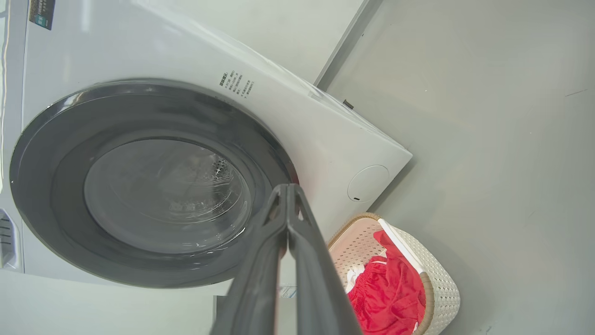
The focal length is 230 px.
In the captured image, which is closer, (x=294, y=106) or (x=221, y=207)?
(x=294, y=106)

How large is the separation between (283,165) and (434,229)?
344 millimetres

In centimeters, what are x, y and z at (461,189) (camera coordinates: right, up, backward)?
(33.2, -0.5, -46.3)

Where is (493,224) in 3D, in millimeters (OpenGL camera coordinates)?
(344, -65, -397)

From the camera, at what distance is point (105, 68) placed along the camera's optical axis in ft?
0.999

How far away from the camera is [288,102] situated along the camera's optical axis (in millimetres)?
400

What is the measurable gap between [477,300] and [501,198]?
18.2 centimetres

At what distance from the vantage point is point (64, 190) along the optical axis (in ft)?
1.206

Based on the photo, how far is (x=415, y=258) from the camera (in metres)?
0.344

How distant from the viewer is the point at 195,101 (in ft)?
1.115

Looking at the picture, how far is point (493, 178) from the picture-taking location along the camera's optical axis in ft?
1.375

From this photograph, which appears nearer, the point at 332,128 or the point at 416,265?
the point at 416,265

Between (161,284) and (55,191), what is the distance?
0.299 metres

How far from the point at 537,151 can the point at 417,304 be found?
0.328 meters

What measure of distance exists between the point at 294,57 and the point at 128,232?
83.4 cm

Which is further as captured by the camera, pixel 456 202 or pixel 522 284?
pixel 456 202

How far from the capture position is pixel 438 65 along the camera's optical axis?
0.607 metres

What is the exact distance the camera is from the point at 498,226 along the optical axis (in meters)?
0.389

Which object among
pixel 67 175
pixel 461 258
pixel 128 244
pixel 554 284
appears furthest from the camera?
pixel 128 244

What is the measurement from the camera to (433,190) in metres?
0.514

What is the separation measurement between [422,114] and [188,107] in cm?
56.2

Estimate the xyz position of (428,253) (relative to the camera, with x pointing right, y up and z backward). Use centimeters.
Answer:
(24.2, -12.3, -42.3)

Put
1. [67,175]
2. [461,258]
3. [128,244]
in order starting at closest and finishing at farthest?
[67,175], [461,258], [128,244]
